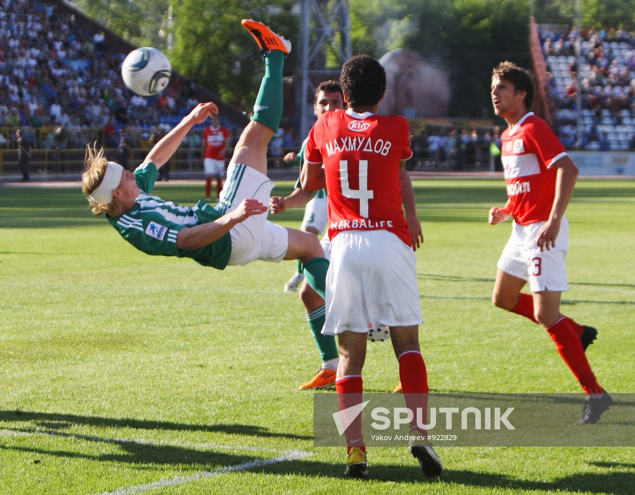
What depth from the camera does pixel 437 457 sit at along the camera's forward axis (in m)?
9.08

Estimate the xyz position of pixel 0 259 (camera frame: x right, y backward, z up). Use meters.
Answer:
(-4.54, -26.92, -0.17)

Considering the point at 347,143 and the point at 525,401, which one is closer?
the point at 347,143

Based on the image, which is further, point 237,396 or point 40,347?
point 40,347

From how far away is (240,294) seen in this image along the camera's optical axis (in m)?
20.8

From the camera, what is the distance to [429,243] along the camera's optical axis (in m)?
31.9

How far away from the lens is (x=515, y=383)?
42.3 ft

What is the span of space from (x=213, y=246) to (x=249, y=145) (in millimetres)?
1215

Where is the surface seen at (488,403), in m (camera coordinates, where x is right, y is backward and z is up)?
(1.08, -11.87, -0.98)

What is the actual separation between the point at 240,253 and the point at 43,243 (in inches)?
784

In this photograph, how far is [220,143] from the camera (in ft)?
163

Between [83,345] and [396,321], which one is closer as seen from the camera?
[396,321]

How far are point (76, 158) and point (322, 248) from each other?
66.8 meters

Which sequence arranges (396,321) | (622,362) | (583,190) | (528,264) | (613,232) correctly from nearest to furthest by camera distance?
(396,321)
(528,264)
(622,362)
(613,232)
(583,190)

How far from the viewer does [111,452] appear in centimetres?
991

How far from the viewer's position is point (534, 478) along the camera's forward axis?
916 centimetres

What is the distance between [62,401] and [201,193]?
1801 inches

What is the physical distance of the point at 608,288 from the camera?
21719 millimetres

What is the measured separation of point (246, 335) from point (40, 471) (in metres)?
6.93

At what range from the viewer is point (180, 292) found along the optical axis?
828 inches

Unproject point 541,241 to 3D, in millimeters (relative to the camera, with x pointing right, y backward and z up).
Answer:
(1294, -10859, 36)

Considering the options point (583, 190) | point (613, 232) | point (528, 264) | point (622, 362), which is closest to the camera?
point (528, 264)

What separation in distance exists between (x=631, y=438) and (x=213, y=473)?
261 centimetres
